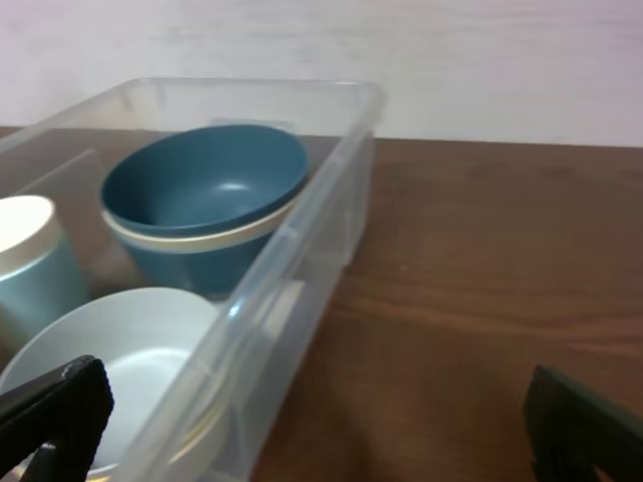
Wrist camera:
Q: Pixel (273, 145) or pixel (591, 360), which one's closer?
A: pixel (591, 360)
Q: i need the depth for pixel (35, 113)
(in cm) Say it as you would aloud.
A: seventy-five centimetres
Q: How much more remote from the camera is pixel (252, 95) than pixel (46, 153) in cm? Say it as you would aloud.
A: six centimetres
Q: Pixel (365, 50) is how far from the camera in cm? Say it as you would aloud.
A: fifty-six centimetres
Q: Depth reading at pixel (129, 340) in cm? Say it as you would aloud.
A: twenty-eight centimetres
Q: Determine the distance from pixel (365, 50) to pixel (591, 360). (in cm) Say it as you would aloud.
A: forty-four centimetres
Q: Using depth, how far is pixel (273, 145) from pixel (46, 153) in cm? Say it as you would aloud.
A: nineteen centimetres
